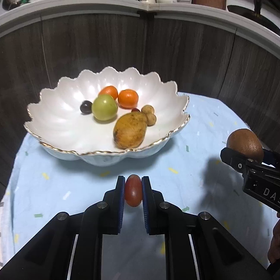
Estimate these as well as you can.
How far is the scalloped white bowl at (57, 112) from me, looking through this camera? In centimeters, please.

23 centimeters

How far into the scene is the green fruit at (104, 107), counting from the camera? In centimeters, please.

22 centimeters

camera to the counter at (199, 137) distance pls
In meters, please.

0.24 meters

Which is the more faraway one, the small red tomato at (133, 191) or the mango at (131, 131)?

the mango

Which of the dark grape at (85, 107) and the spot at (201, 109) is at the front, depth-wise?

the dark grape at (85, 107)

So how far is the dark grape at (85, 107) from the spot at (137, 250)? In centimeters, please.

25 centimeters

